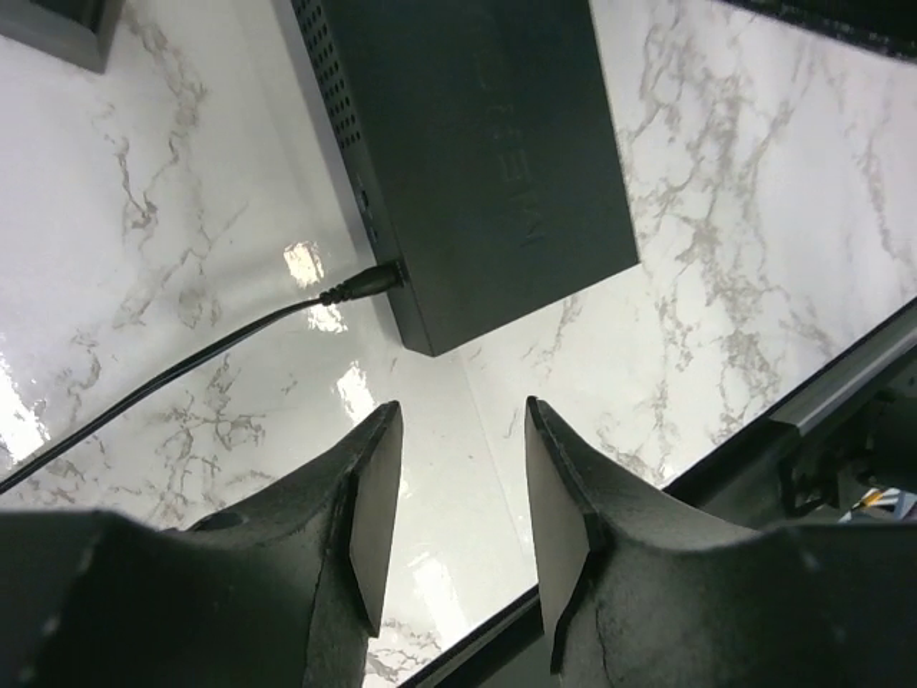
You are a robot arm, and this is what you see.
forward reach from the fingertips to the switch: 88 mm
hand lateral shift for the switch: right by 7 mm
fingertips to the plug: 57 mm
